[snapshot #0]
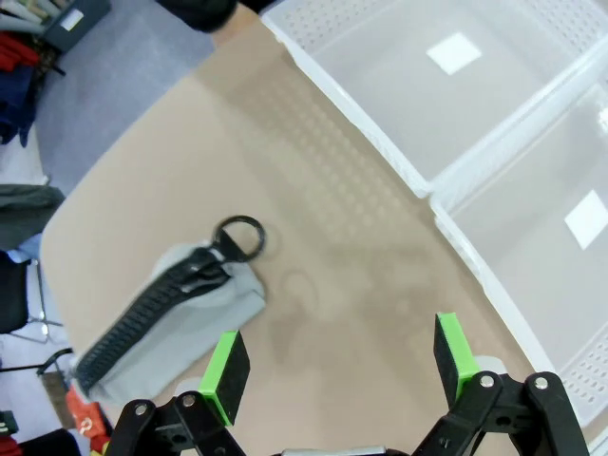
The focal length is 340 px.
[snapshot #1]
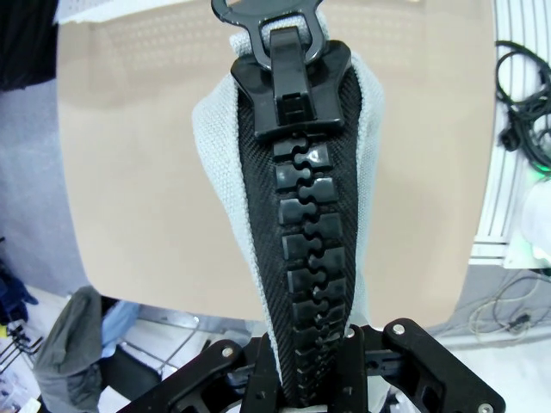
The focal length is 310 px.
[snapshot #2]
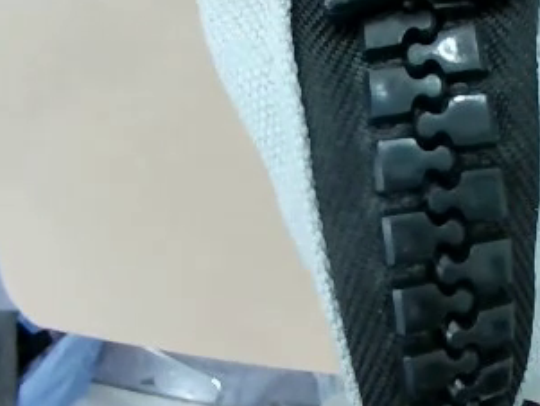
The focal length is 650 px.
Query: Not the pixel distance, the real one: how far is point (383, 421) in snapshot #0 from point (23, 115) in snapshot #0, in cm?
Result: 283.6 centimetres
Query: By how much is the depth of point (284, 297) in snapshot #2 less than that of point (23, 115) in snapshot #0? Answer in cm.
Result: 137.3 centimetres
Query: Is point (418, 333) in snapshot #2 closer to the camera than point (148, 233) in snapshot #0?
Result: Yes
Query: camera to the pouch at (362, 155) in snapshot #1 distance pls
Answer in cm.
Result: 8.1 centimetres
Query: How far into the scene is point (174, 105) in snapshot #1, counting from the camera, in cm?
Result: 35.3 centimetres
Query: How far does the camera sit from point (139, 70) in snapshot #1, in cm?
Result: 34.2 centimetres
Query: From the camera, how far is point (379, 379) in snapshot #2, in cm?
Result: 8.0 centimetres
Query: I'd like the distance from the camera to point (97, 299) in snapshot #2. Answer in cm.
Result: 49.1 centimetres
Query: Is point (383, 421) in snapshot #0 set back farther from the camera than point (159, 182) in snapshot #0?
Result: No
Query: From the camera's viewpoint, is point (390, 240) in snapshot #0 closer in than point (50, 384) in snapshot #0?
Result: Yes
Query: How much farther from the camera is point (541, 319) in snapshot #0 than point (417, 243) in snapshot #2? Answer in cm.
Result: 16.9 centimetres
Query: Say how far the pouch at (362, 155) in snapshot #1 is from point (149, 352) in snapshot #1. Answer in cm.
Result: 206.4 centimetres
